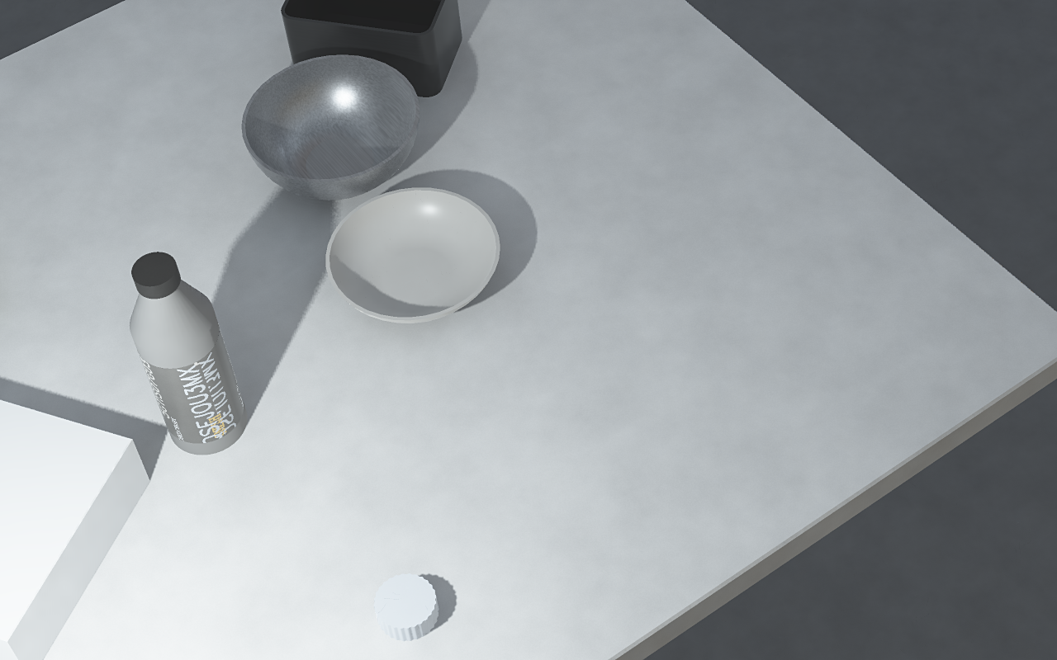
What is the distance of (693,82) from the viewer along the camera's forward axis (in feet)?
4.897

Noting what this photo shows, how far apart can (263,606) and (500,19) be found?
601 mm

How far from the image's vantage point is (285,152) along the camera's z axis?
57.35 inches

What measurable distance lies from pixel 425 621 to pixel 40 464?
29.2 cm

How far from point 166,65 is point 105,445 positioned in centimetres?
44.5

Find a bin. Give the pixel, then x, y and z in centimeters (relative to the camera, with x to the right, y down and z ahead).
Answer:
[386, 47], at (-11.7, -23.4, 146.6)

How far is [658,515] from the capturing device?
4.038 feet

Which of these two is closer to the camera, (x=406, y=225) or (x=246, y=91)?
(x=406, y=225)

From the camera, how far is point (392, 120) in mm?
1461

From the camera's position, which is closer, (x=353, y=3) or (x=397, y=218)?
(x=397, y=218)

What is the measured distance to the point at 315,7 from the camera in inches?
61.01

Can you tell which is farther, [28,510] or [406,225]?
[406,225]

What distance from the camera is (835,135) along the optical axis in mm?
1445

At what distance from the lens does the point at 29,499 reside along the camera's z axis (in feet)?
3.955

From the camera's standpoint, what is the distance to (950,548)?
1.935m

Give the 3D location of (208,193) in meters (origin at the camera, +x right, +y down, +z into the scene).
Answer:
(-0.262, -0.112, 1.448)

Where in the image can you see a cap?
[406, 607]

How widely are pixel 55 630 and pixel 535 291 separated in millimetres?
433

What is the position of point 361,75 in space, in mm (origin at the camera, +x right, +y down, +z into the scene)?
(-138, -211, 1465)
